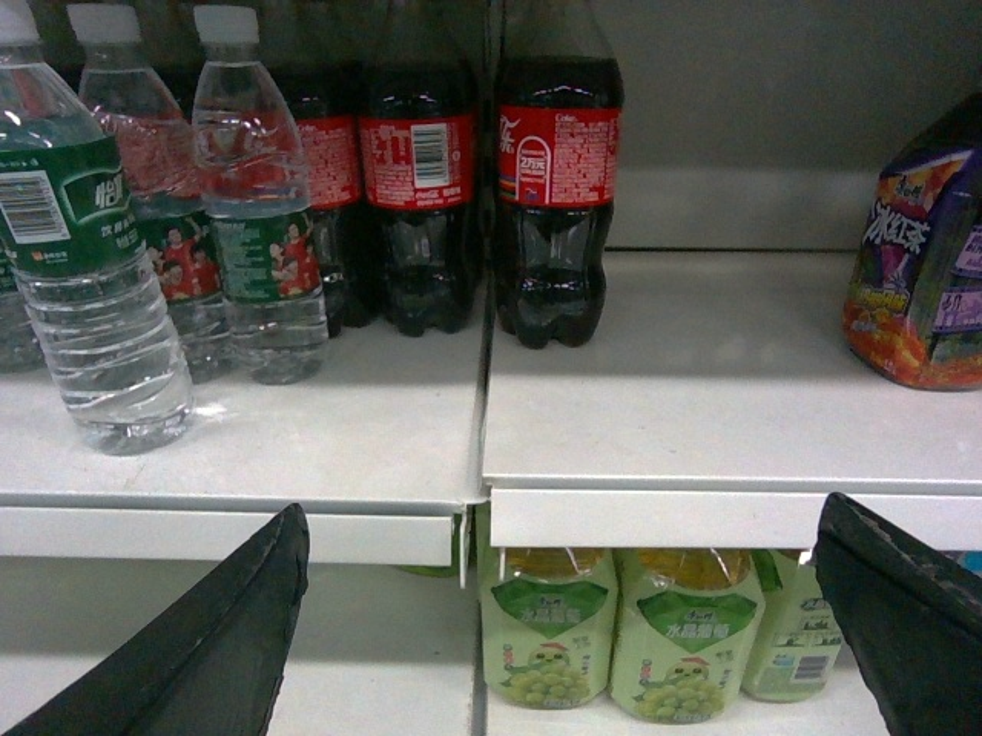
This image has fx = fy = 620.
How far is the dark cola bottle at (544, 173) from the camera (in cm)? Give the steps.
Physical size ≈ 7.5 cm
Opposite edges: (497, 172), (614, 175)
Apparent size = √((614 - 497)² + (175 - 172)²) = 117 px
Depth = focal length × physical size / apparent size = 620 × 7.5 / 117 = 39.7 cm
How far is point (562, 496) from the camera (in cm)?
31.2
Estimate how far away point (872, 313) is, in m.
0.409
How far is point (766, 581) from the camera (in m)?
0.421
